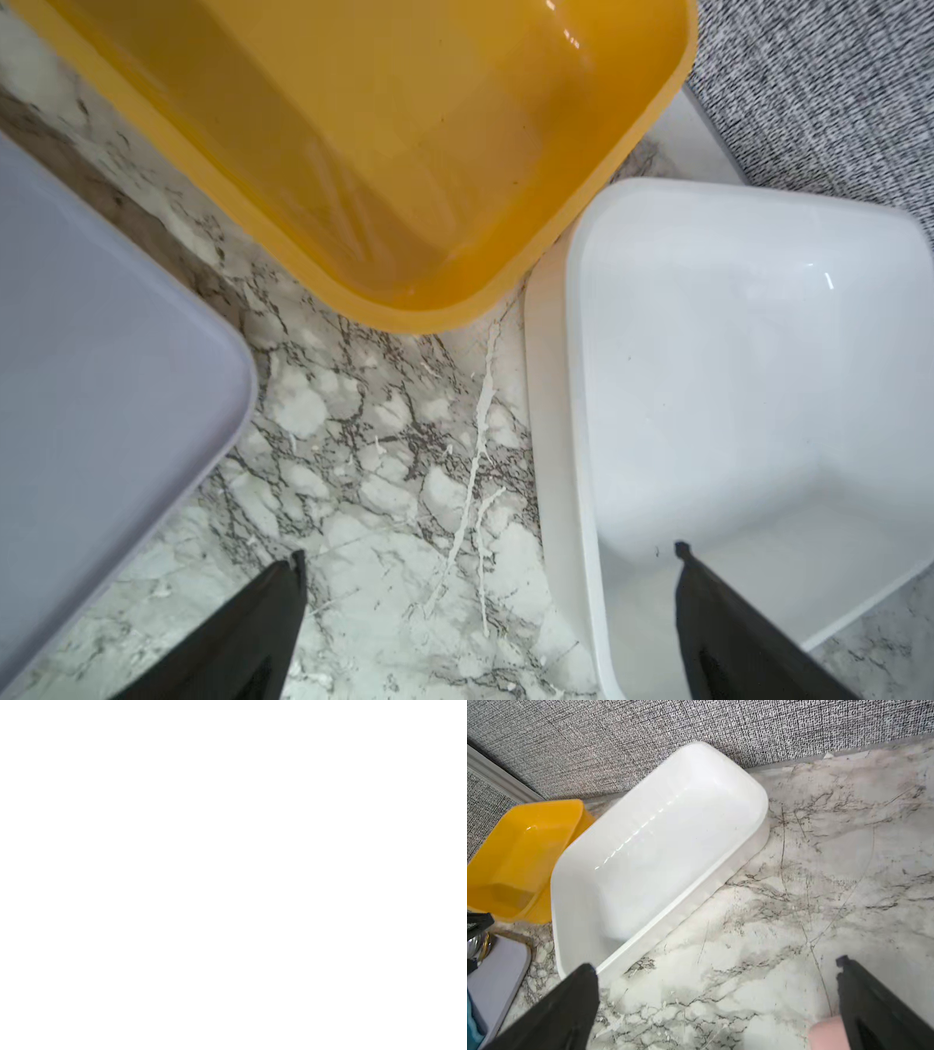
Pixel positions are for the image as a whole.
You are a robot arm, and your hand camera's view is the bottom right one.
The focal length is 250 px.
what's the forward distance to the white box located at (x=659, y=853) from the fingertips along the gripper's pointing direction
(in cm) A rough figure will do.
That'd be 34 centimeters.
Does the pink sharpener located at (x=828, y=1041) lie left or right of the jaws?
Right, judging by the image.
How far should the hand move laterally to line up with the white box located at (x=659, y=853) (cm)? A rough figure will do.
Estimate: 11 centimeters to the left.
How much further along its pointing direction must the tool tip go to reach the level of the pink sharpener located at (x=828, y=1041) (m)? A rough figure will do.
I'd say 0.04 meters.
